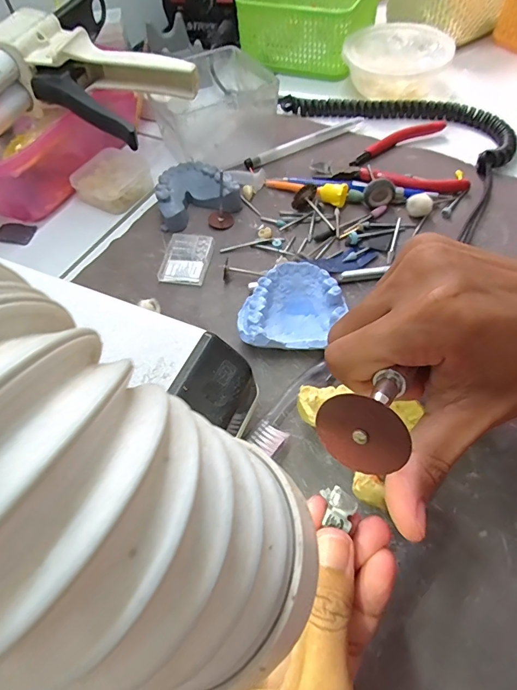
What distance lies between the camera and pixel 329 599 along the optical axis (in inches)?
5.75

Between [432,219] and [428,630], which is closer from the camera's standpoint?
[428,630]

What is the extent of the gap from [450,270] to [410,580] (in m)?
0.146

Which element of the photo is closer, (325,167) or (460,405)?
(460,405)

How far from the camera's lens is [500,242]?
32.0cm

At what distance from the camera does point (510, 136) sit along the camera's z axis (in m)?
0.373

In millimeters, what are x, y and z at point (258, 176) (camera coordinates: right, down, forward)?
(0, -145, 363)

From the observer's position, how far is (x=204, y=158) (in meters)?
0.402

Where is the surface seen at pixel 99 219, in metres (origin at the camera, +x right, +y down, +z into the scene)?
(-0.136, -0.107, 0.362)

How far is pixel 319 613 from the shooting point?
14.3 centimetres

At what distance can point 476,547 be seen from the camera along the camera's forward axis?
0.207 meters

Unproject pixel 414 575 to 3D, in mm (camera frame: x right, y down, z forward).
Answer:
(74, 110, 201)

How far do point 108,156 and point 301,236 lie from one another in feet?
0.652

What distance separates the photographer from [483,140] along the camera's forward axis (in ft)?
1.265

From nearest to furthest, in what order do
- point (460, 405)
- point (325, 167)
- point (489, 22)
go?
point (460, 405) → point (325, 167) → point (489, 22)

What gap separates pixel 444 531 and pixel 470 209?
0.808 feet

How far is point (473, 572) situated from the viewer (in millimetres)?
201

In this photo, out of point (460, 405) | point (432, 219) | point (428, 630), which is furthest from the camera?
point (432, 219)

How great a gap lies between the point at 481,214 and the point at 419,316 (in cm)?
23.2

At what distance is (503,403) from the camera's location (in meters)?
0.168

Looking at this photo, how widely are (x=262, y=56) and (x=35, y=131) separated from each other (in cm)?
26.7

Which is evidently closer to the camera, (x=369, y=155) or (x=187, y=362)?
(x=187, y=362)
